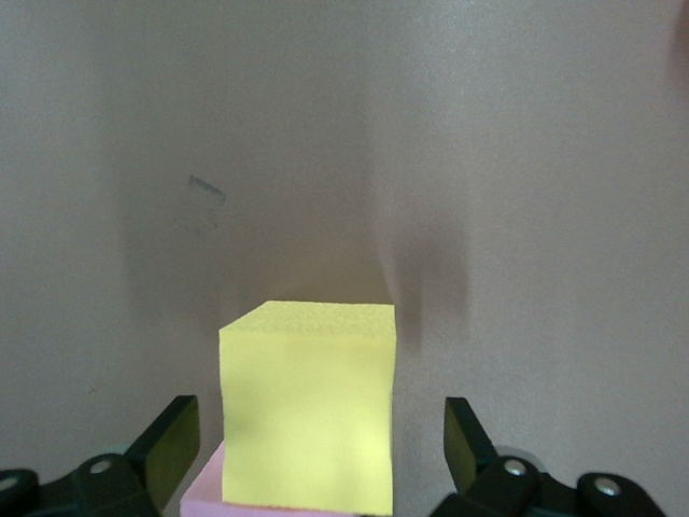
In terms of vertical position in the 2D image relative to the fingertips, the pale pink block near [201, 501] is further down.
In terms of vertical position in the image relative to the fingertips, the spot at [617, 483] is further down.
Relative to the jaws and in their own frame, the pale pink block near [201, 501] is 4 cm to the left, 2 cm down and 3 cm back.
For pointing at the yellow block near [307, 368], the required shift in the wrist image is up.
